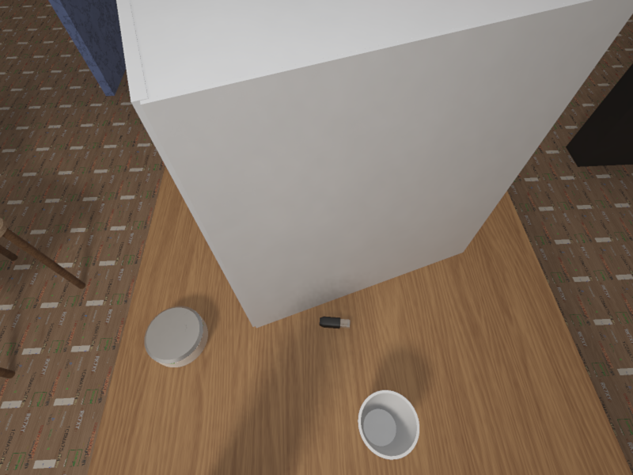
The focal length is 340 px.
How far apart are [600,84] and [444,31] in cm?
269.1

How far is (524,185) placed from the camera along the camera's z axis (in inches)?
67.85

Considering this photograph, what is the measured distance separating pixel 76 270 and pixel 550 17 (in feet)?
5.806

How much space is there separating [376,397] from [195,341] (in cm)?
26.2

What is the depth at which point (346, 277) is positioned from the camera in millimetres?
507

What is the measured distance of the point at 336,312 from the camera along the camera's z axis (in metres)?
0.552

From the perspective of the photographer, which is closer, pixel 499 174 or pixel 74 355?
pixel 499 174

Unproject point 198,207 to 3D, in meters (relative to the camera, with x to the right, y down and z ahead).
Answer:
(-0.095, -0.024, 0.276)

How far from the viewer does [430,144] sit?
0.320m

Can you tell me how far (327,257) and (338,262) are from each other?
0.090 feet

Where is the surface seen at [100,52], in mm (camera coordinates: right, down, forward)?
(-1263, -1078, 2004)

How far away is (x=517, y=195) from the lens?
1.689 meters

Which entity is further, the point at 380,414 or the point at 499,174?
the point at 380,414

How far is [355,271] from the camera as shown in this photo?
500mm

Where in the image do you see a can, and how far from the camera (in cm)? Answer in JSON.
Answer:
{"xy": [176, 336], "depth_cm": 49.9}

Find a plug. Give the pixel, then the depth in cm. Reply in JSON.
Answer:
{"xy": [334, 322], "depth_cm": 53.0}

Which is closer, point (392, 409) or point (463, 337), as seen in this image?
point (392, 409)

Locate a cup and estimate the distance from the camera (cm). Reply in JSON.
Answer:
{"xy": [388, 424], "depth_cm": 46.4}

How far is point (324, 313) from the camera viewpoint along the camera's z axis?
0.551 meters

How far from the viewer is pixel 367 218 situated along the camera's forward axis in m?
0.388
